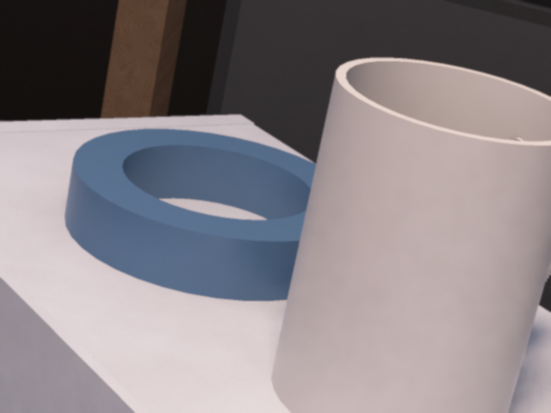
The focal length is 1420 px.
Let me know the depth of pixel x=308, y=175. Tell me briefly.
Estimated at 582 mm.
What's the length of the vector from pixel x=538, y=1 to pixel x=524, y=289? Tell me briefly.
Close to 2994 mm.
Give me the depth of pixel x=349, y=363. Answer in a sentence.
It's about 424 mm away.
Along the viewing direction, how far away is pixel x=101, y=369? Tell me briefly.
Around 446 mm.
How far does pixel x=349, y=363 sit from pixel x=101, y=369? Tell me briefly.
Roughly 80 mm in a straight line.
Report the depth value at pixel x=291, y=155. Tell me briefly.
Somewhere near 601 mm.
